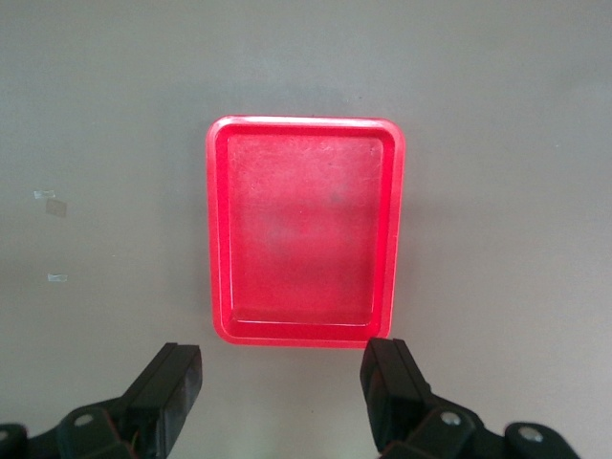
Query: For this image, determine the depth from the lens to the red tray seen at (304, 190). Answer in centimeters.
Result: The depth is 53.0 cm.
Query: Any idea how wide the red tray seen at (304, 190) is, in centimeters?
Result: Roughly 26.2 cm.
